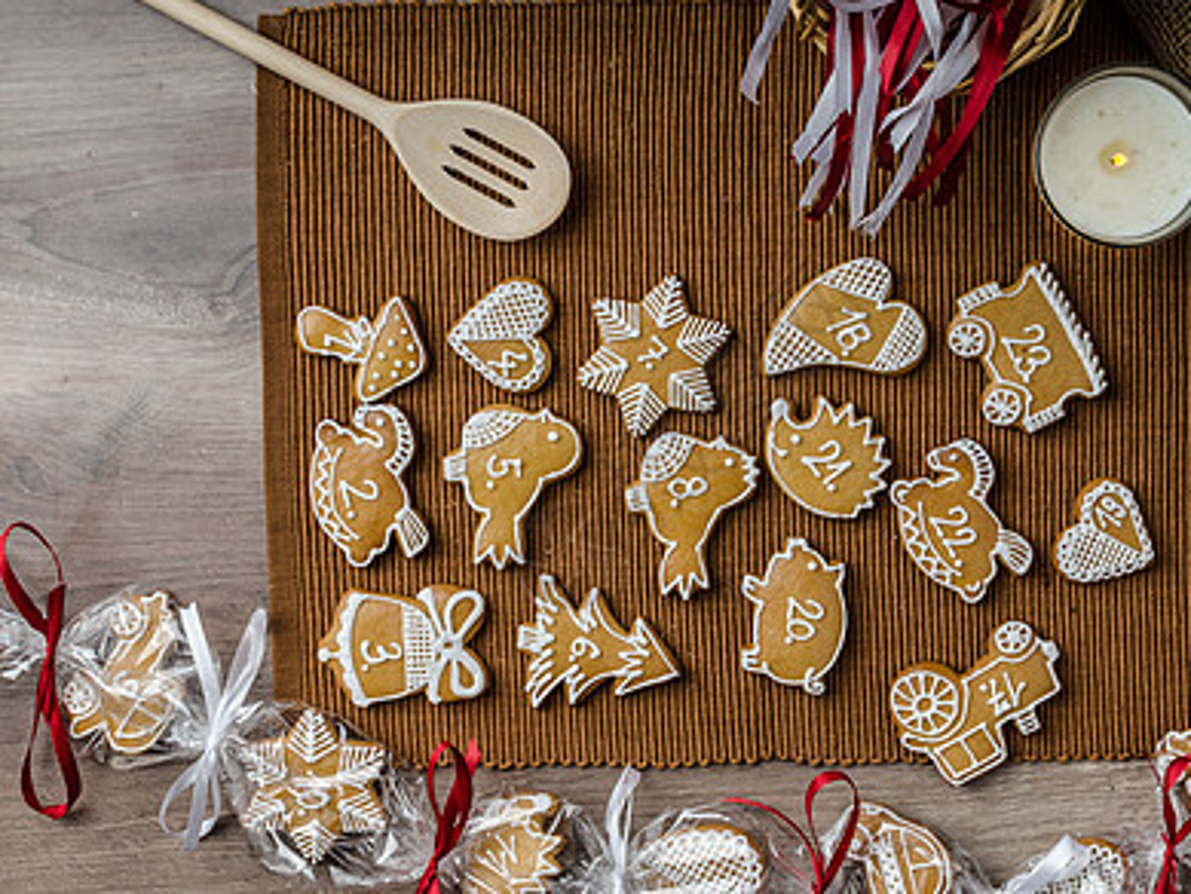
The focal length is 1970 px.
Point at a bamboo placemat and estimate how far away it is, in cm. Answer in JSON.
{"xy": [745, 267], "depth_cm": 89.7}
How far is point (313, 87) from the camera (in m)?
0.887
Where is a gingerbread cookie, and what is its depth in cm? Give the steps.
Location: (975, 702)
Edge pixels: (910, 748), (1057, 650)
Apparent span = sqrt((1057 - 910)**2 + (748 - 650)**2) = 177 px
Physical span ~ 8.0 cm
Depth = focal length * physical span / apparent span = 1970 * 8.0 / 177 = 89.0 cm
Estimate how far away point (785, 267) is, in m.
0.896
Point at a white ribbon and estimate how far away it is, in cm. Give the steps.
Location: (215, 721)
Edge pixels: (185, 849), (252, 613)
Apparent span = sqrt((252 - 185)**2 + (849 - 613)**2) = 245 px
Physical span ~ 11.2 cm
Depth = focal length * physical span / apparent span = 1970 * 11.2 / 245 = 90.1 cm
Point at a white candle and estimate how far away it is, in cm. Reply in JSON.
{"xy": [1125, 154], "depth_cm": 84.6}
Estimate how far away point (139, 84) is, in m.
0.902
